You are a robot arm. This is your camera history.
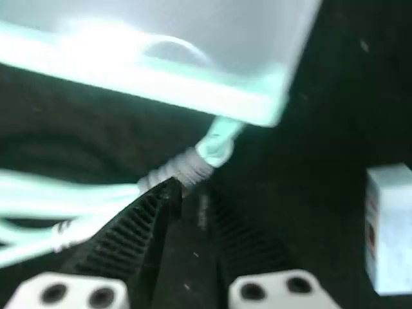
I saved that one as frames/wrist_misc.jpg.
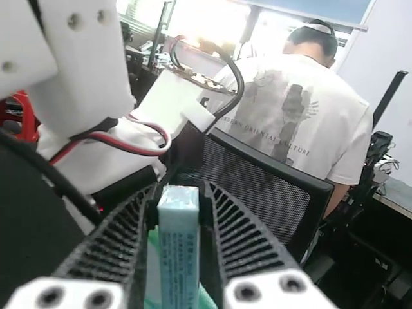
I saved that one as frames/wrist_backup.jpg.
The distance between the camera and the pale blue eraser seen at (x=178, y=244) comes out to 12 centimetres.
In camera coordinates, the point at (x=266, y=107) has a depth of 80 centimetres.
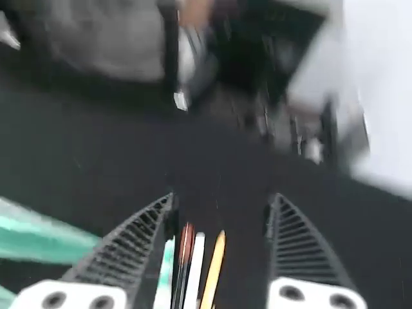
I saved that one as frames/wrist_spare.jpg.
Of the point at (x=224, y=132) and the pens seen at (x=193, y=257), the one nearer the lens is the pens seen at (x=193, y=257).
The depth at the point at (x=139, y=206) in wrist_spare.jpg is 35 centimetres.
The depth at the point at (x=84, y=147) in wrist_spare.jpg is 39 centimetres.
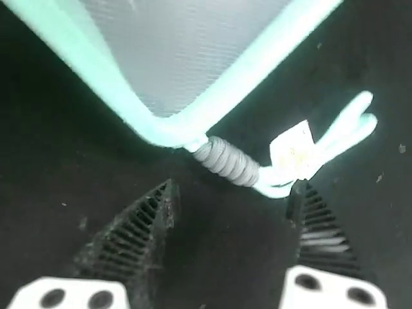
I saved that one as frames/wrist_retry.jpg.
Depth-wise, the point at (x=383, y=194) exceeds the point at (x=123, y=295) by 17 centimetres.
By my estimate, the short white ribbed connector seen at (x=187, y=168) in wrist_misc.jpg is 12 centimetres from the camera.
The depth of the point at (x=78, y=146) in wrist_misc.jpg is 12 centimetres.
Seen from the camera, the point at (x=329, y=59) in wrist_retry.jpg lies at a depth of 18 centimetres.
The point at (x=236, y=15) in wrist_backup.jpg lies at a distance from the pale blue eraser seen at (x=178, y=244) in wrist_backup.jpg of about 255 centimetres.
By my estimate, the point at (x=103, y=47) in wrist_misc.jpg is 10 centimetres from the camera.
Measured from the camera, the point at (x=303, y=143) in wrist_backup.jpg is 77 centimetres away.
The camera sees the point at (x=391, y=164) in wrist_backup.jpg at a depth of 133 centimetres.
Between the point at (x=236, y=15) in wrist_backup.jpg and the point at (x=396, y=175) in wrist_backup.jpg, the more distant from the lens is the point at (x=236, y=15) in wrist_backup.jpg.
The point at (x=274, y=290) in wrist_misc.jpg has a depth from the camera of 7 centimetres.
